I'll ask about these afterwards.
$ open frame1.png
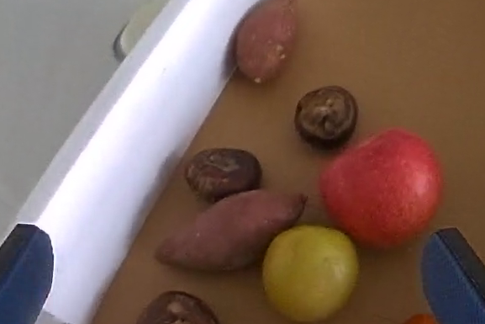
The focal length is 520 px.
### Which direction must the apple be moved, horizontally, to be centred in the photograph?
Left

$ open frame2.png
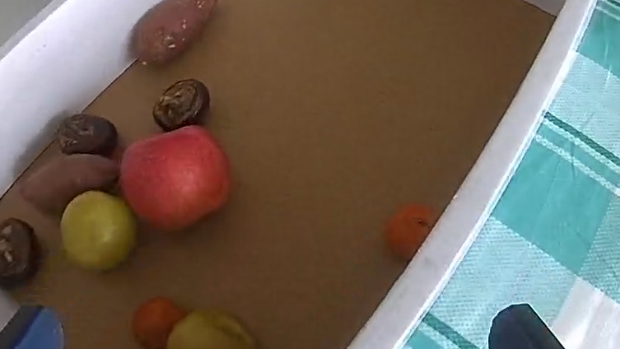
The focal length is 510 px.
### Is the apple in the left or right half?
Left

